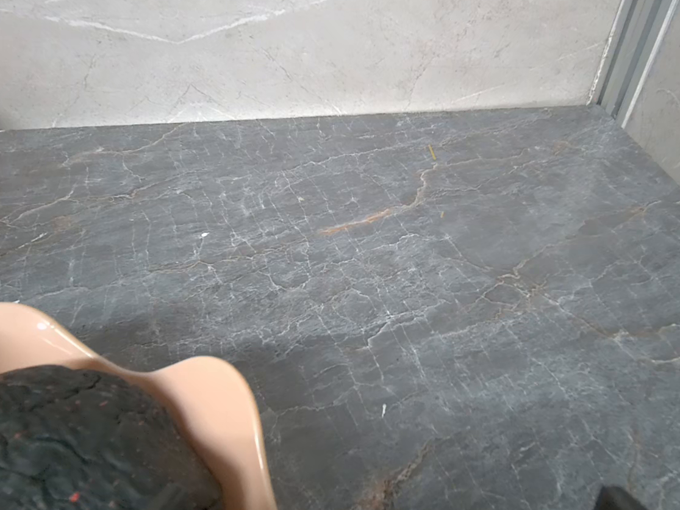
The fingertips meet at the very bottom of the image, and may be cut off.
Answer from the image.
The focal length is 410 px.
Query: How far do the fingertips need to slide left or right to match up with the peach plate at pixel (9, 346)?
Result: left by 144 mm
Query: What is the forward (approach-axis) distance from the jaw tips to the peach plate?
Result: around 58 mm
